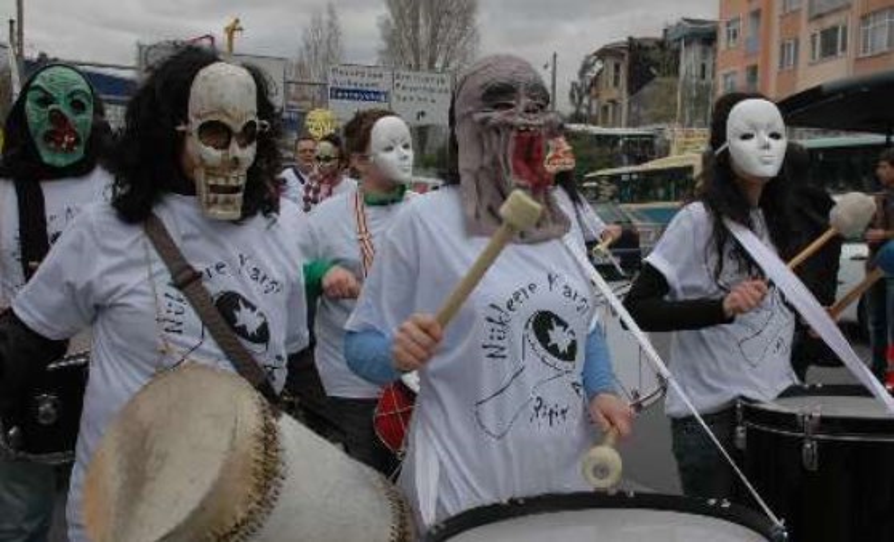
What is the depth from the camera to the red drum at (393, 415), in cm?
353.7
